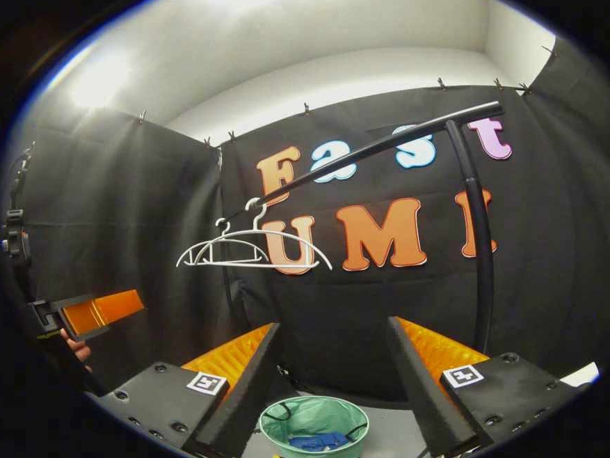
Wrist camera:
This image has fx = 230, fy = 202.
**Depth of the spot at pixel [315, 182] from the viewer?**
42.7 in

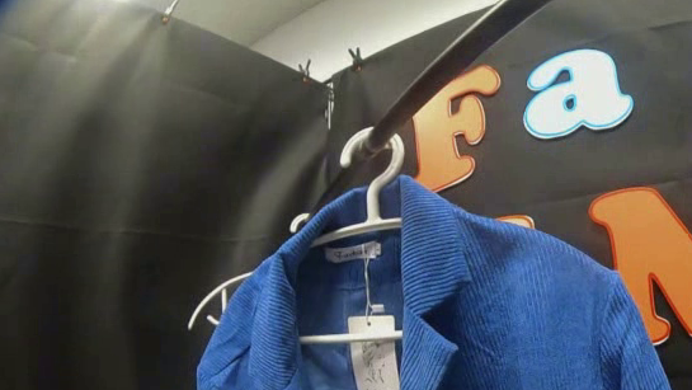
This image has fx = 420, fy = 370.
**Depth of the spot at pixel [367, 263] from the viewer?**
14.1 in

